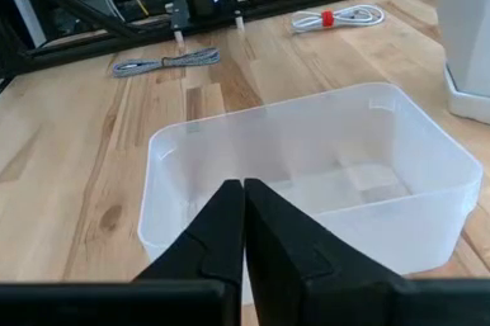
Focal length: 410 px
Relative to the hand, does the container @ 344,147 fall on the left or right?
right
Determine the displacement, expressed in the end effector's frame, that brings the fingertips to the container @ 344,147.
Right 0.105 metres, then down 0.084 metres, then forward 0.222 metres
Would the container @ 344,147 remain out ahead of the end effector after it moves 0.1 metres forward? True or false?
True
